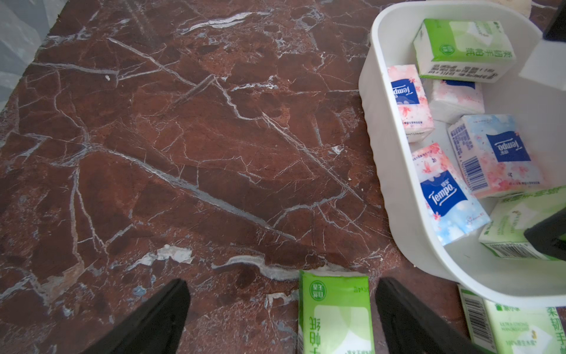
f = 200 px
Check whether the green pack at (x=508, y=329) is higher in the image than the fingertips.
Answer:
no
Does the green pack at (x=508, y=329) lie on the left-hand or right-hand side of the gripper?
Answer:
right
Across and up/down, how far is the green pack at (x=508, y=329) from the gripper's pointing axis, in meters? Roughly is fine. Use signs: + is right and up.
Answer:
(+0.16, -0.07)
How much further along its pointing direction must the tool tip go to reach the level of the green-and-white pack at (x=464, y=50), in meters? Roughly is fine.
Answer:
0.15
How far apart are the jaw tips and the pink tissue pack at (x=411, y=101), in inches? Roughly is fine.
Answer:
8
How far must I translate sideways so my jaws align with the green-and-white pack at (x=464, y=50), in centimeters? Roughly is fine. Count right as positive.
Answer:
+17
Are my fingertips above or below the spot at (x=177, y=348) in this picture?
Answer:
above
